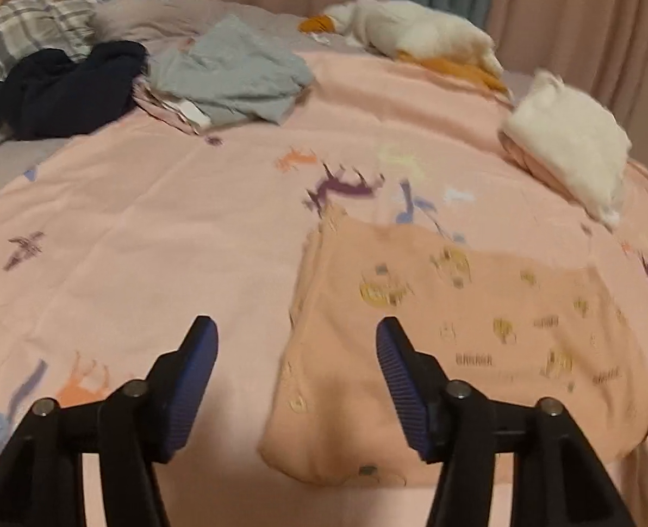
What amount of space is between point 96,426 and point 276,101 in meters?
0.507

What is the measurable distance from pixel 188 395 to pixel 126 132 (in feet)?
1.466

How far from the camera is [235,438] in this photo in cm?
16.7

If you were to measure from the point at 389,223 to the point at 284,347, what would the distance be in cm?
18.0

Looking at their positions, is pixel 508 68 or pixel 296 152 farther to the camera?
pixel 508 68

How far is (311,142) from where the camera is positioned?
0.439 meters

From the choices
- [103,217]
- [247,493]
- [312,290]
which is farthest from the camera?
[103,217]

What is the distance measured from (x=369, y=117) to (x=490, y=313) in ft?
1.354

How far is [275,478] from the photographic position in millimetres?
154

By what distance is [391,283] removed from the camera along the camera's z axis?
251 millimetres

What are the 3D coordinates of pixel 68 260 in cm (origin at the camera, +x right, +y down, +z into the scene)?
(-21.8, 0.1, 22.5)

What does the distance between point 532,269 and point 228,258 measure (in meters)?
0.301

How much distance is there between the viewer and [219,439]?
16.5cm

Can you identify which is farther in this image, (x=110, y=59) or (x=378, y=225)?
(x=110, y=59)

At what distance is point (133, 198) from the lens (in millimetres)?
296

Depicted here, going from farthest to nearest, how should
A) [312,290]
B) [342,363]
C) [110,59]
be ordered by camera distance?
[110,59] > [312,290] > [342,363]

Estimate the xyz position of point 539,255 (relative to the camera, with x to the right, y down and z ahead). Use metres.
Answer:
(0.260, -0.004, 0.342)

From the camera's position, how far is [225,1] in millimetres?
997

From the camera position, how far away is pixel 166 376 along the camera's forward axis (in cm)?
7.9

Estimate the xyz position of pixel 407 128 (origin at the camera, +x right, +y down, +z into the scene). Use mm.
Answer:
(148, -230, 532)

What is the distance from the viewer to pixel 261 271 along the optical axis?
26.2cm

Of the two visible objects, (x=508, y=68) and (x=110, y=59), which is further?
(x=508, y=68)

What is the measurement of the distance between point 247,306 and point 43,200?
272 millimetres
